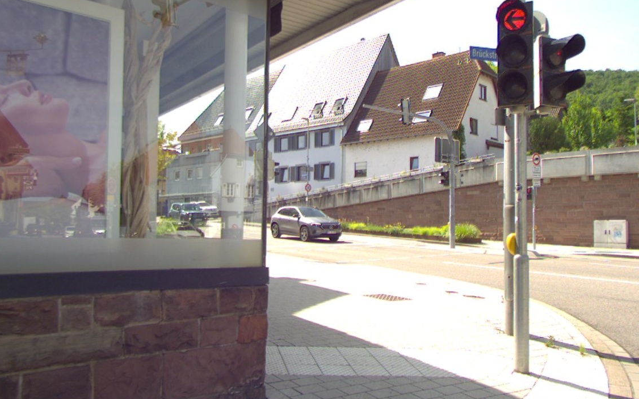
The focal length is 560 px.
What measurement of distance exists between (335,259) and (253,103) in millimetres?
45496

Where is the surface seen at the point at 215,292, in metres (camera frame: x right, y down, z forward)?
(-1.70, 1.47, 9.06)

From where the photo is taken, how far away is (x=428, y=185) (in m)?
36.2

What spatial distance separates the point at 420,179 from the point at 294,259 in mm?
20879

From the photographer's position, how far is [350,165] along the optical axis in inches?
1850

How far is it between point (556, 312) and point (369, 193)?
101ft

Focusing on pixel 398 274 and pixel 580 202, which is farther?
pixel 580 202

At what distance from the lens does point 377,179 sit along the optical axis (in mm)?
39088

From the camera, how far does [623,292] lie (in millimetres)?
11415

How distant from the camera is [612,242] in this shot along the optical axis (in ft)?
93.2

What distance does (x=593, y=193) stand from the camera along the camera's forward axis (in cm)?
2971

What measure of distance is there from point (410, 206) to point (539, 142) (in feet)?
30.7

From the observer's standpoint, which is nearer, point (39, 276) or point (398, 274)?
point (39, 276)

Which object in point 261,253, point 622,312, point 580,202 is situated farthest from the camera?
point 580,202

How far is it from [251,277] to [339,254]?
8581 mm

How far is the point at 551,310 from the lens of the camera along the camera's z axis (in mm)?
8464

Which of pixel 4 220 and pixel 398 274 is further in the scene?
pixel 398 274

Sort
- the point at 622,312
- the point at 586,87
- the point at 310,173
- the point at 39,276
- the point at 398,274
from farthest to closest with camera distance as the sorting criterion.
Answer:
1. the point at 586,87
2. the point at 310,173
3. the point at 398,274
4. the point at 622,312
5. the point at 39,276

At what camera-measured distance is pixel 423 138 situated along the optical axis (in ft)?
139

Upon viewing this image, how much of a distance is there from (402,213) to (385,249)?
51.7ft

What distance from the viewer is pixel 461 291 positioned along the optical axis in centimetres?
1029

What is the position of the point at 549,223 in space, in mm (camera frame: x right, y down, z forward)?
(12161, 1236, 31195)

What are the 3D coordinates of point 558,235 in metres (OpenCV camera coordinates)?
(12.41, 1.83, 30.58)
